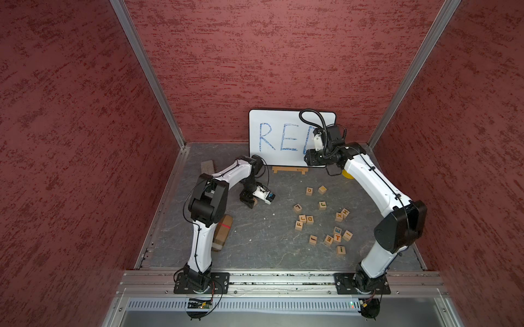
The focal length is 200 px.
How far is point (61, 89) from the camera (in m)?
0.535
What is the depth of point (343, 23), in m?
0.762
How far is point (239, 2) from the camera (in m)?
0.714
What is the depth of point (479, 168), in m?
0.631
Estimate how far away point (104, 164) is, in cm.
68.1
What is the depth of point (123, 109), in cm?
76.6
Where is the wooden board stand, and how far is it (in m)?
(276, 169), 1.060 m
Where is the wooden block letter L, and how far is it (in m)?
(297, 208), 0.928 m
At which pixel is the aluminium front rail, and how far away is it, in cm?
(140, 284), 78.6 cm
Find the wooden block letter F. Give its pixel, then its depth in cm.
(299, 225), 88.0 cm
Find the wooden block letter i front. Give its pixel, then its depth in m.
(340, 249), 0.814 m
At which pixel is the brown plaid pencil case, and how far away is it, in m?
(220, 236), 0.842 m
